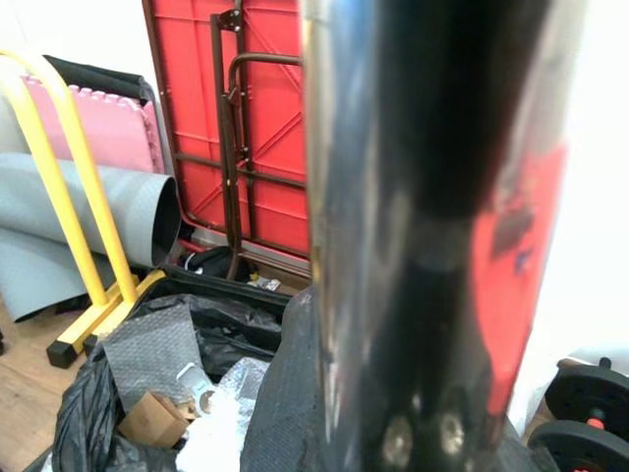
> How far into the scene is pixel (142, 195), counting from the camera (inches)? Answer in a sentence.
The distance from the camera to pixel (142, 195) is 40.9 in.
> Determine the distance from pixel (375, 413) to pixel (86, 325). Report lengths in inches. Answer in a sentence.
As the crow flies, pixel (375, 413) to pixel (86, 325) is 46.5 in.
> More than 8 in between the camera and pixel (329, 407)? (Y/N)
N
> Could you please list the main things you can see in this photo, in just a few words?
Shiny metal cylinder, folded table, yellow bars, rolled mat, black bag, weight plates
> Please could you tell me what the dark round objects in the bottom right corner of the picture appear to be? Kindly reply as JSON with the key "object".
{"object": "weight plates"}
> How far apart are pixel (309, 17) and the pole at (423, 237) in real space, point to point (inches)? Answer in a sentence.
The real-world distance between pixel (309, 17) and the pole at (423, 237) is approximately 1.6 in.
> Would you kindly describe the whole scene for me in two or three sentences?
A shiny, reflective metal cylinder fills much of the view up close, in what looks like a cluttered corner of a room with a wooden floor. Behind it, a folded item with a metal frame leans against a white wall, near a rolled mat and a yellow stand. Below are a black plastic bag with packaging in it and, off to the side, some dark round weights.
